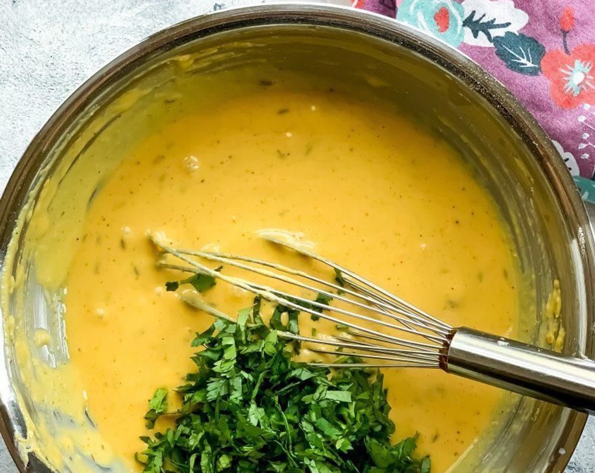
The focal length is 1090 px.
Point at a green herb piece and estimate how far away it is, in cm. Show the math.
Pixel: (195, 281)
Edge pixels: (165, 286), (214, 279)
Size in the image = √((214 - 165)² + (286 - 279)²) = 49 px
Actual size ≈ 2.2 cm
Distance from the camera = focal length × actual size / size in the image = 1090 × 2.2 / 49 = 48.9 cm
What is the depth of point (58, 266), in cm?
47.9
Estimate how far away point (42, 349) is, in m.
0.476
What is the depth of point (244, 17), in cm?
44.4
